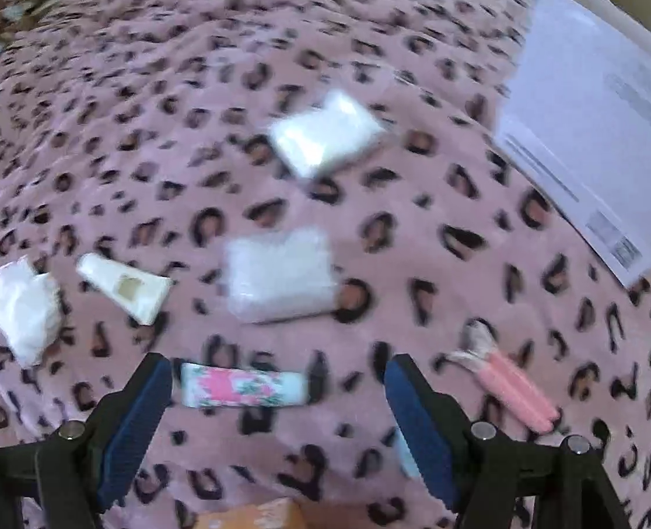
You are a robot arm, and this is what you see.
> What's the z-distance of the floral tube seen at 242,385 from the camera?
25.8 centimetres
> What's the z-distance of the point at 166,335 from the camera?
28.4 centimetres
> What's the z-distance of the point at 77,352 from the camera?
28.0 centimetres
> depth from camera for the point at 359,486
24.2 centimetres
